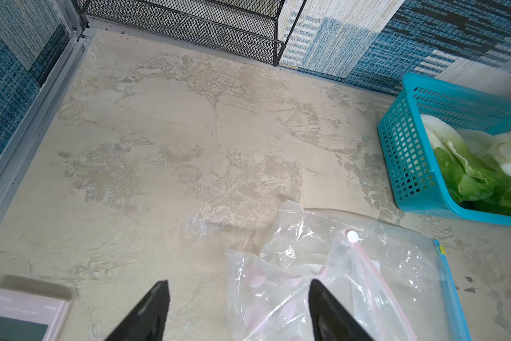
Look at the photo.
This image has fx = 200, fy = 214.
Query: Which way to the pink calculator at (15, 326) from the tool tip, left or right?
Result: I'd say left.
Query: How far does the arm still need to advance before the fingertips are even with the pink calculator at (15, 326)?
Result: 61 mm forward.
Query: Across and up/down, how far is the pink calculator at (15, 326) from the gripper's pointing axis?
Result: Shift 238 mm left and 145 mm down.
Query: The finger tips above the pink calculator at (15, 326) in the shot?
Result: Yes.
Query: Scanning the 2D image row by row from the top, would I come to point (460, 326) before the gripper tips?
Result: No.
